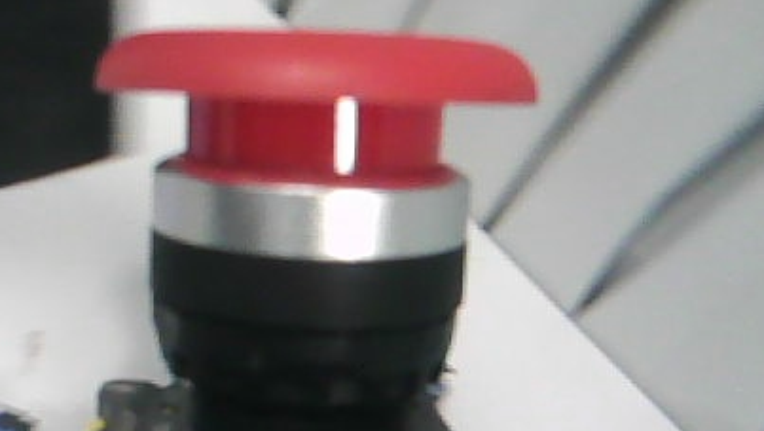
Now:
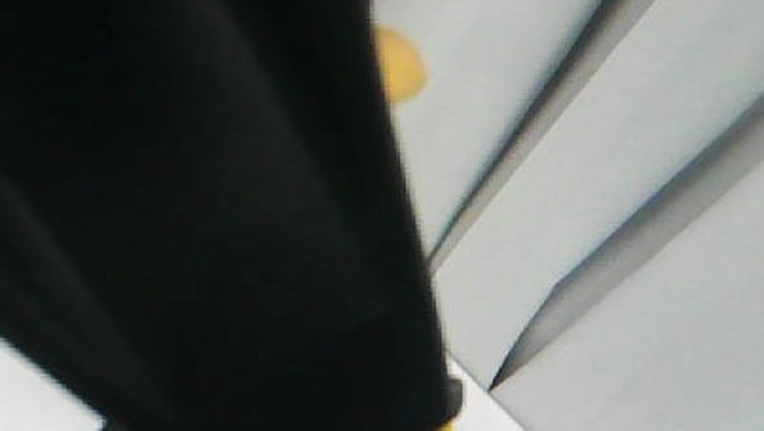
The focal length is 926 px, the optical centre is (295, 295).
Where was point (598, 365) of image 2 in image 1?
[699, 281]
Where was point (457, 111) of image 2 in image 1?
[564, 9]
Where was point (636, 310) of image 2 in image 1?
[748, 216]
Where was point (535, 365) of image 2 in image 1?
[628, 286]
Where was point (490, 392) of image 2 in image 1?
[571, 315]
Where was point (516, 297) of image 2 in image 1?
[614, 210]
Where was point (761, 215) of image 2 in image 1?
out of view
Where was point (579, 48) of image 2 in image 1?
out of view
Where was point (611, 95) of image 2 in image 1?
out of view
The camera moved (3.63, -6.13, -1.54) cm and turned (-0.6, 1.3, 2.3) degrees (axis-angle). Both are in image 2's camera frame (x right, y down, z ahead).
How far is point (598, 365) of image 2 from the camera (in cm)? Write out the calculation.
Same point in image 1: (699, 281)
Lens distortion: small
With the camera's turn undone = (699, 281) rotated by (0.6, -1.3, -2.3) degrees = (673, 256)
Parallax in y = 256 - 365 = -109 px
Pixels from centre = 256 - 295 = -39 px
Depth = (focal length * move down - pixels from centre * move ahead) / parallax = (926 * (-6.13) - (-39) * (-1.54)) / (-109) = (-5676.38 - 60.06) / (-109) = -5736.44 / (-109) = 52.6 cm
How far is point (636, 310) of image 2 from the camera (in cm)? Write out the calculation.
Same point in image 1: (748, 216)
Lens distortion: small
With the camera's turn undone = (748, 216) rotated by (0.6, -1.3, -2.3) degrees = (719, 190)
Parallax in y = 190 - 310 = -120 px
Pixels from centre = 190 - 295 = -105 px
Depth = (focal length * move down - pixels from centre * move ahead) / parallax = (926 * (-6.13) - (-105) * (-1.54)) / (-120) = (-5676.38 - 161.7) / (-120) = -5838.08 / (-120) = 48.7 cm
